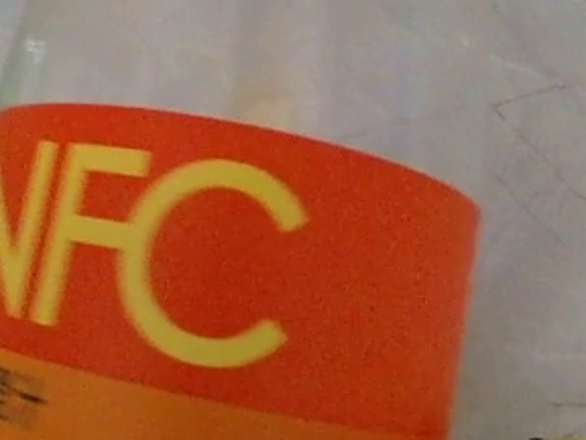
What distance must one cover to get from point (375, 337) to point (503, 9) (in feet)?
0.235

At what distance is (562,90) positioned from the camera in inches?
4.94

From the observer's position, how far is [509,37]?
0.126 meters

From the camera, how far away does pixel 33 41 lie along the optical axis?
0.422ft

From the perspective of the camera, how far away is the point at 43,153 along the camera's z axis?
6.9 cm

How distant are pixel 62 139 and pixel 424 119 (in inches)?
2.77

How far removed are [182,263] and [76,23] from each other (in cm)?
7.4

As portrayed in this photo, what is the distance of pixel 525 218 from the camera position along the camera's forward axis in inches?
4.90

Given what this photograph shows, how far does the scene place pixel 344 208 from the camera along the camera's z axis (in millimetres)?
73

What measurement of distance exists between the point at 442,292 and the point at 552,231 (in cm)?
4.8

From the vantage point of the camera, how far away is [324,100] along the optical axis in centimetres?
12.7

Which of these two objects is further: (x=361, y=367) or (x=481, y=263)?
(x=481, y=263)

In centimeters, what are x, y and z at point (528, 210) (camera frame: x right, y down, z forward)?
(3.4, -0.2, 12.5)

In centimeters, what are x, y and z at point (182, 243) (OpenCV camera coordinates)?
(-0.9, 0.2, 6.7)

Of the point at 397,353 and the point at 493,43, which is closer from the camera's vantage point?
the point at 397,353

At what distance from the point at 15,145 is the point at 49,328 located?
0.018m

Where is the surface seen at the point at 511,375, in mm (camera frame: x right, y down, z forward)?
(31, 22, 123)

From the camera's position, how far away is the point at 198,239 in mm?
67

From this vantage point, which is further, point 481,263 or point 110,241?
point 481,263

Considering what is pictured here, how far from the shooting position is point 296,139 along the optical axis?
0.070 metres
